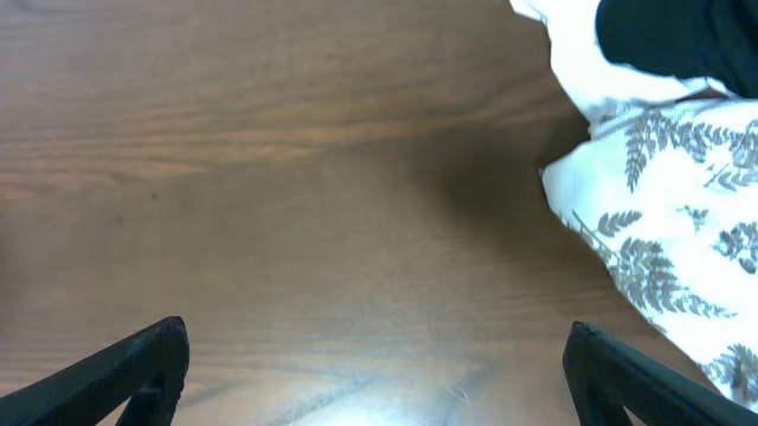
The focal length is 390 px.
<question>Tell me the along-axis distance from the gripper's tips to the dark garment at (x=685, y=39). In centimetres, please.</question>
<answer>Approximately 21 centimetres</answer>
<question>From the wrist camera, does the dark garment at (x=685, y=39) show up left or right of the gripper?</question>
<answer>Right</answer>
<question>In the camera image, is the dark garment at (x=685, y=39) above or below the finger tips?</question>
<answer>Above</answer>
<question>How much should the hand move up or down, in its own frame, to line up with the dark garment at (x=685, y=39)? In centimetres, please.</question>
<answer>Up 7 centimetres</answer>
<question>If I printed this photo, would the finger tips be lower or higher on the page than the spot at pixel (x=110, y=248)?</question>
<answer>Lower</answer>
